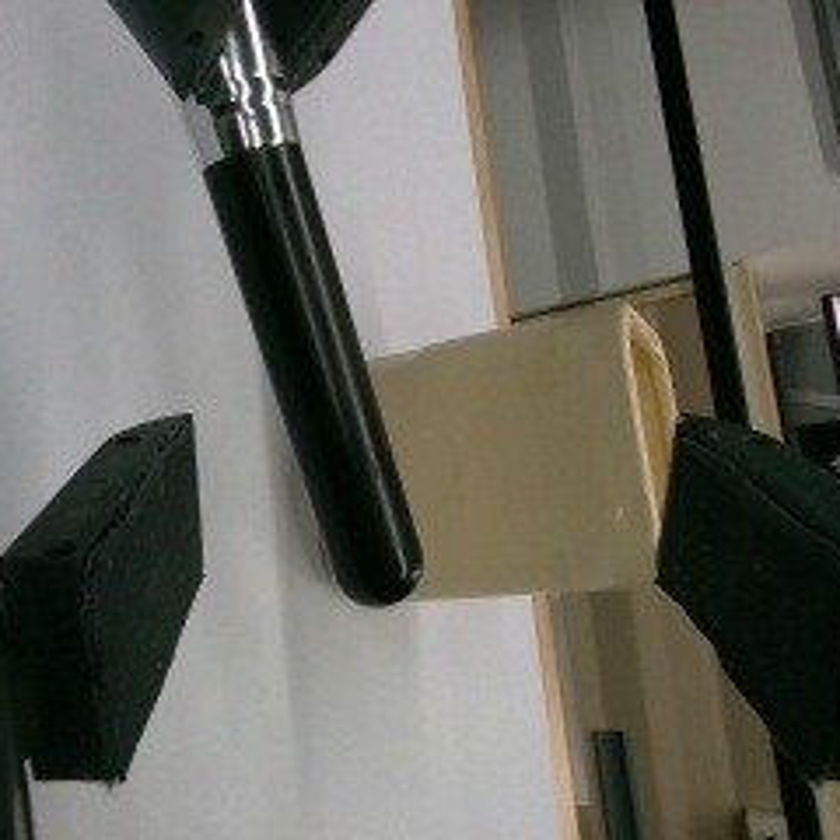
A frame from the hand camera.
What does the black handle at (260, 187) measure lengthwise? Give it in cm. 7.7
For a two-finger grasp, how wide is the black handle at (260, 187)? Give it in cm. 1.5
